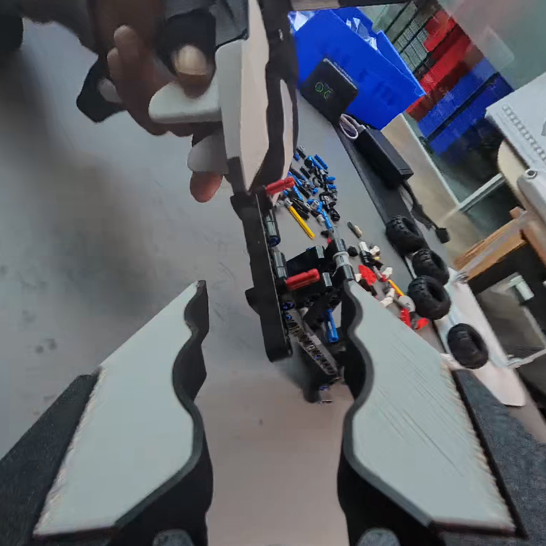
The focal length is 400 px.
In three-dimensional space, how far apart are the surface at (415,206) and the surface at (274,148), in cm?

53.5

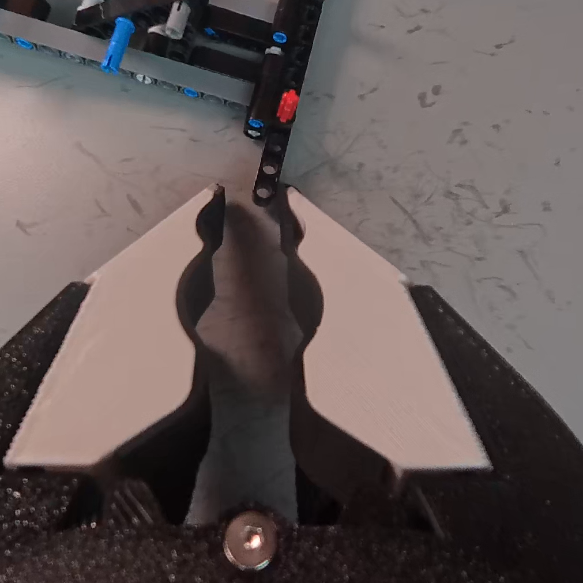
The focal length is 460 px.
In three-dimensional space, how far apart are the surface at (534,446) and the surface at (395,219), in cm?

9.8

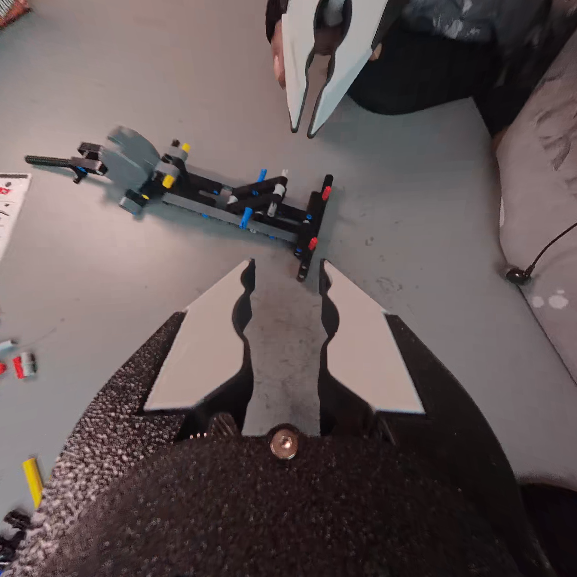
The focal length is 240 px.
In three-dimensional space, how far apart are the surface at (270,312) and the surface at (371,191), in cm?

14.7

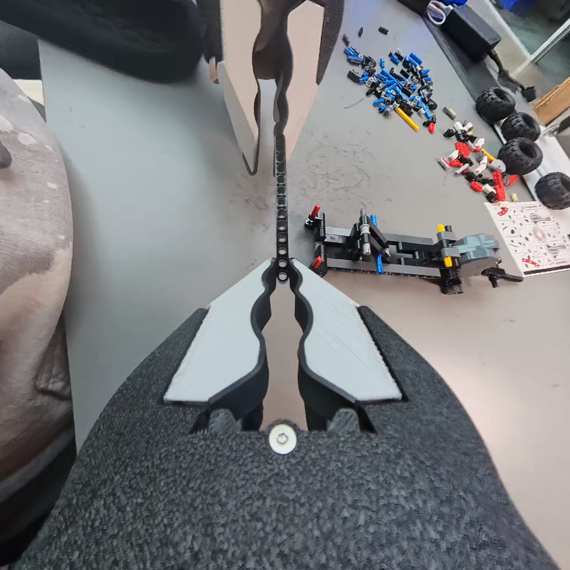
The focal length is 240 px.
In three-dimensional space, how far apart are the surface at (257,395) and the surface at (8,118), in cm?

21.4

